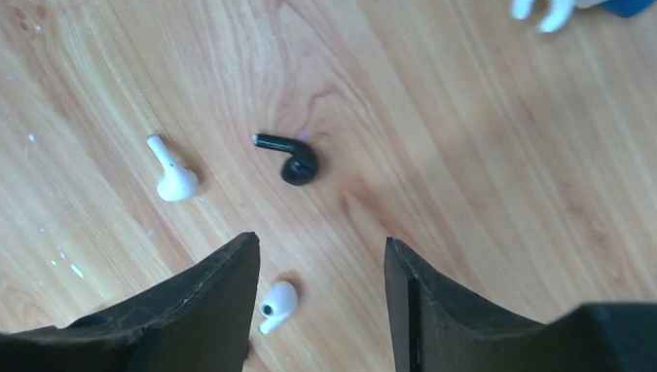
**Question:** Please report the distance between the lens and pixel (54, 106). Give it in cm.
**Answer:** 19.8cm.

**Question:** Along the viewing direction, how far away is pixel (353, 116), in cm?
**Answer:** 17.9cm.

**Question:** Quick one: depth of pixel (525, 50), in cm?
**Answer:** 16.3cm.

**Question:** Quick one: pixel (419, 369) nearer the lens than pixel (91, 266)? Reply YES or NO.
**Answer:** YES.

